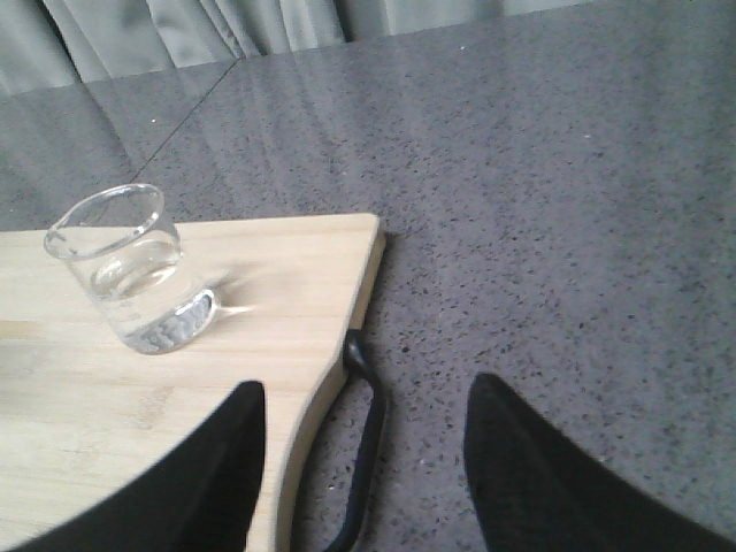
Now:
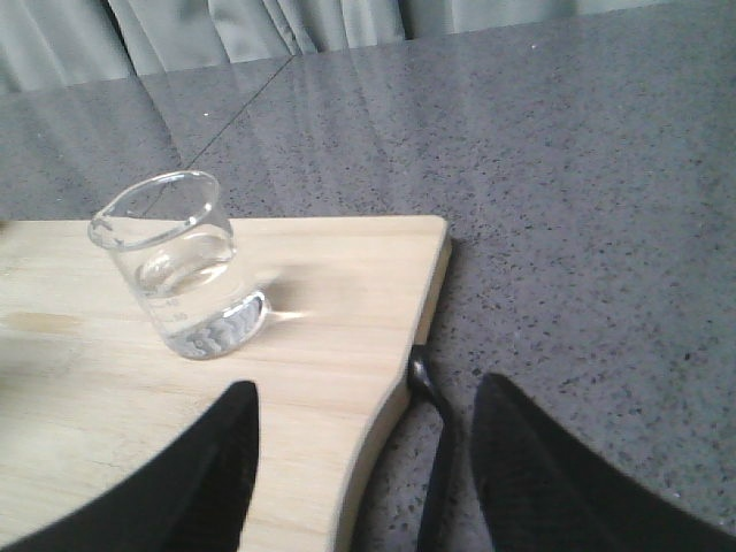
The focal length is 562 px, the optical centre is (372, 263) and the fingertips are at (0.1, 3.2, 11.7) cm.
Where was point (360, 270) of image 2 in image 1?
[300, 266]
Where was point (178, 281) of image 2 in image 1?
[131, 285]
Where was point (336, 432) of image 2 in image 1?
[279, 409]
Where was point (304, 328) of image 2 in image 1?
[250, 320]
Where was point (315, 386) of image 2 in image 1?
[261, 371]
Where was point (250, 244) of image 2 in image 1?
[197, 246]
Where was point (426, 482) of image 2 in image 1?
[358, 446]
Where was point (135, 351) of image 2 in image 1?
[94, 350]
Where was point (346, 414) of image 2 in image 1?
[288, 393]
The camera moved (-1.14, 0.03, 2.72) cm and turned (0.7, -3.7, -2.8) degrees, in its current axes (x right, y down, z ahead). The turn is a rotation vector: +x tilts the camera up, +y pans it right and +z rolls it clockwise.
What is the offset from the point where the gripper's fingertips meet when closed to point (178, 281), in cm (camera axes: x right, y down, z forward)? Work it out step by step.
Same point in image 1: (131, 285)
Lens distortion: small
Corrected for the turn = (131, 285) rotated by (-0.7, 3.7, 2.8) degrees = (172, 281)
Parallax in x = 172 - 178 = -6 px, too small to triangulate
Estimated depth ≈ 20.2 cm
Right of the camera = (x - centre x) * depth / focal length = (178 - 372) * 20.2 / 562 = -7.0 cm
Down from the camera = (y - centre y) * depth / focal length = (281 - 263) * 20.2 / 562 = 0.6 cm
Offset = (right, down, depth) - fingertips = (-7.0, 0.6, 20.2) - (0.1, 3.2, 11.7) = (-7.1, -2.6, 8.5) cm
Between the fingers? no
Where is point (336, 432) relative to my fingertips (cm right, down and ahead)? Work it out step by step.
Same point in image 1: (279, 409)
Lens distortion: small
Corrected for the turn = (279, 409) rotated by (-0.7, 3.7, 2.8) degrees = (309, 411)
Parallax in x = 309 - 336 = -27 px
Pixels from centre = 309 - 372 = -63 px
Depth = (focal length * move right - pixels from centre * move ahead) / parallax = (562 * (-1.14) - (-63) * 2.72) / (-27) = (-640.68 - (-171.36)) / (-27) = -469.32 / (-27) = 17.4 cm
Right of the camera = (x - centre x) * depth / focal length = (336 - 372) * 17.4 / 562 = -1.1 cm
Down from the camera = (y - centre y) * depth / focal length = (432 - 263) * 17.4 / 562 = 5.2 cm
Offset = (right, down, depth) - fingertips = (-1.1, 5.2, 17.4) - (0.1, 3.2, 11.7) = (-1.2, 2.0, 5.7) cm
Between the fingers? no
